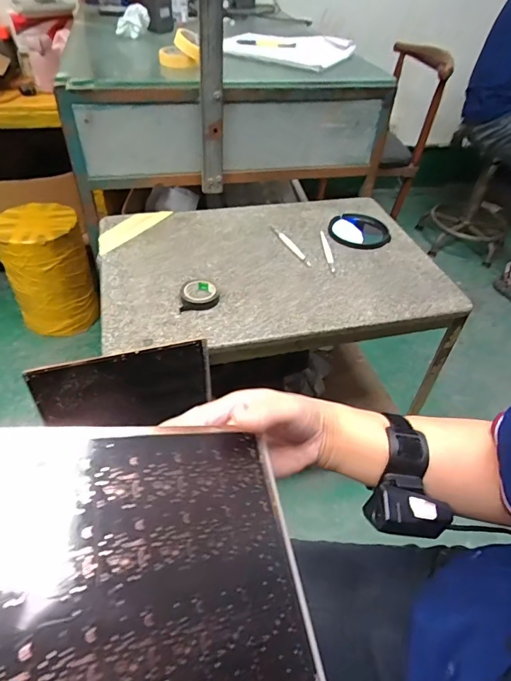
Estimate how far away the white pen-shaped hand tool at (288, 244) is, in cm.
84.9
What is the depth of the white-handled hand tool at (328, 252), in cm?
84.1
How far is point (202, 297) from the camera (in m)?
0.709
